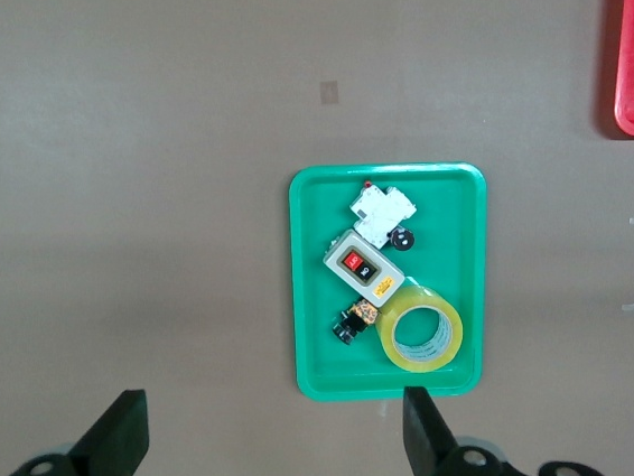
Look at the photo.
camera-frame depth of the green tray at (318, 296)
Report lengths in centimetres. 62.6
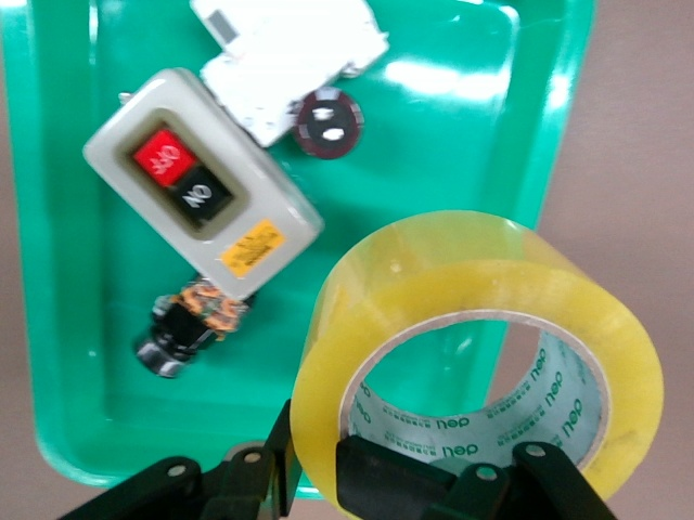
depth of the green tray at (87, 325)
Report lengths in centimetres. 24.5
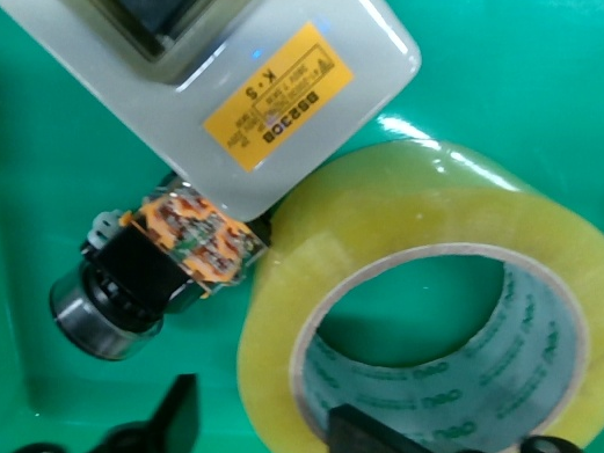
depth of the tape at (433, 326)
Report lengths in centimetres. 17.4
